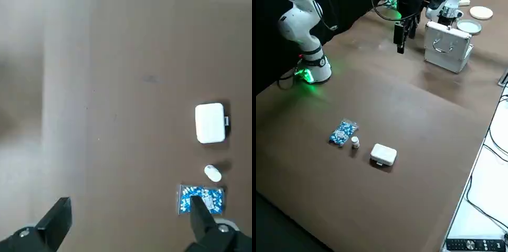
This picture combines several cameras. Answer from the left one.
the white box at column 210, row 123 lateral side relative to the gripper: Right.
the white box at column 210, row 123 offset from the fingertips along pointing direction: 401 millimetres.
